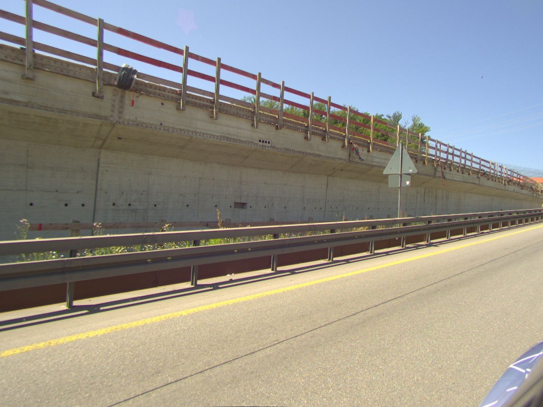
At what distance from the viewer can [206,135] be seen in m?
9.86

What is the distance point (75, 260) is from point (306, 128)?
354 inches

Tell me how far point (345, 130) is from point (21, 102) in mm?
11458

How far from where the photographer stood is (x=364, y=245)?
11024 millimetres

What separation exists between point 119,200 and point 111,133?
1.86 m

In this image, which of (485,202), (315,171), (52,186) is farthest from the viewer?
(485,202)

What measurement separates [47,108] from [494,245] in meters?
13.8

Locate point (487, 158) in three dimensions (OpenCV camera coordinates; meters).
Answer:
(18.01, -3.64, 29.41)

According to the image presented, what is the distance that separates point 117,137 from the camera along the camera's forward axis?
857 centimetres

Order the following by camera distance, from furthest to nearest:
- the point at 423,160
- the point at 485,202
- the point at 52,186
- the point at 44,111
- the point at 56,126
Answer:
the point at 485,202 > the point at 423,160 > the point at 52,186 > the point at 56,126 > the point at 44,111

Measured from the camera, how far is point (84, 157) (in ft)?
27.8

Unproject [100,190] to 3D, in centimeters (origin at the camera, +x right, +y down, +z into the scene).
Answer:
(-461, -34, 882)

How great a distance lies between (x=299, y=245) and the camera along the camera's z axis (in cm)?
728

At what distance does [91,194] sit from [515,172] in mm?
42326

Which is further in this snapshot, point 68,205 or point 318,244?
point 68,205

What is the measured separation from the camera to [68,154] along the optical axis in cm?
823

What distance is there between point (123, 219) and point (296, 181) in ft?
23.9

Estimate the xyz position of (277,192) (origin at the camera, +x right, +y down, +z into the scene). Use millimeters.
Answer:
(210, -420, 13473)

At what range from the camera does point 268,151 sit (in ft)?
38.7

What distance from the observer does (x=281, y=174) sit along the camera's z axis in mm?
13563

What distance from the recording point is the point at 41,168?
783 centimetres

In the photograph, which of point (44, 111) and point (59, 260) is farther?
point (59, 260)
